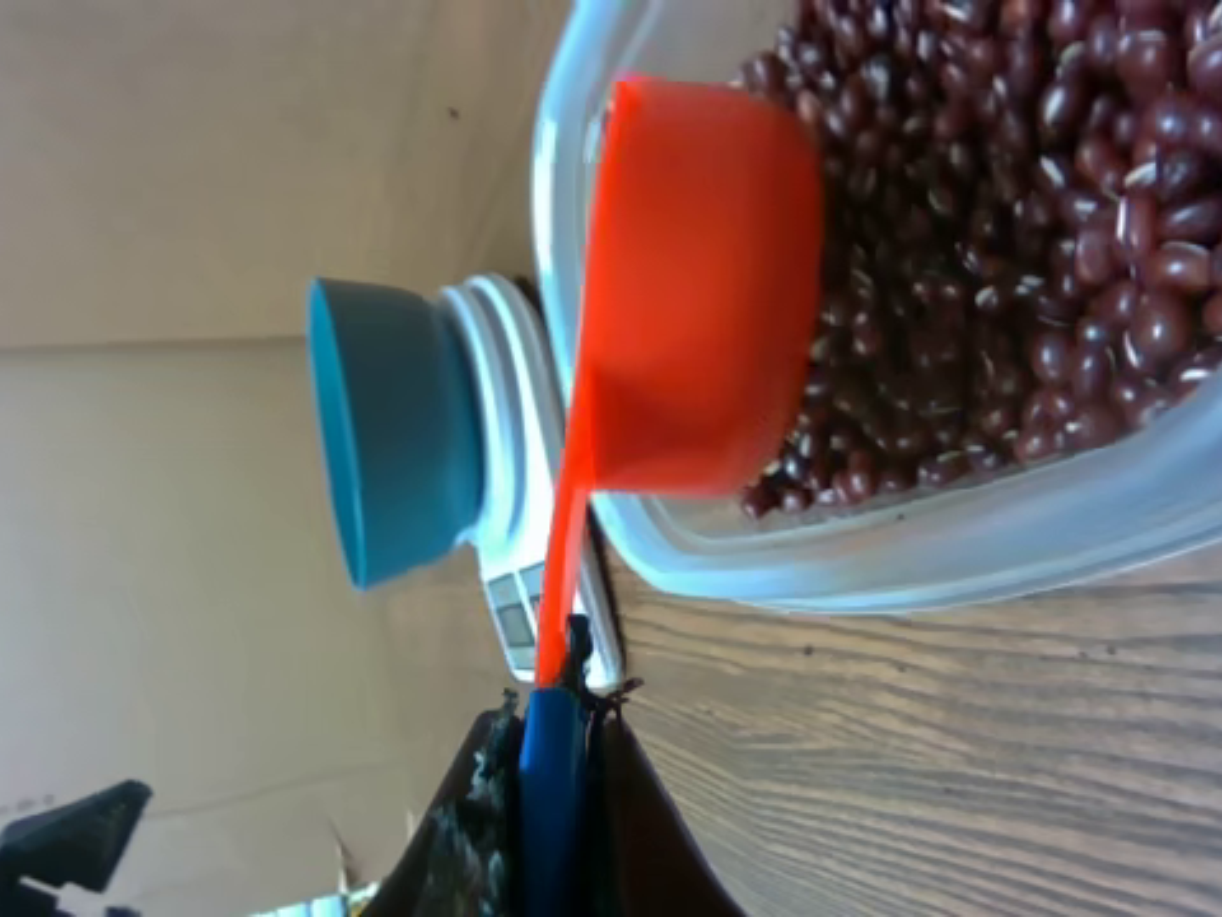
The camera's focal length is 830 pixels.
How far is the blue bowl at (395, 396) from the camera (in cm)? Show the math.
Real size: about 13.7 cm
Opposite edges: (378, 287), (421, 564)
Apparent size = sqrt((421 - 378)^2 + (564 - 287)^2) = 280 px
Depth = focal length * real size / apparent size = 830 * 13.7 / 280 = 40.6 cm
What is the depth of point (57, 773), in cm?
102.5
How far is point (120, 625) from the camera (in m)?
1.060
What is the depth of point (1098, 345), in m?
0.106
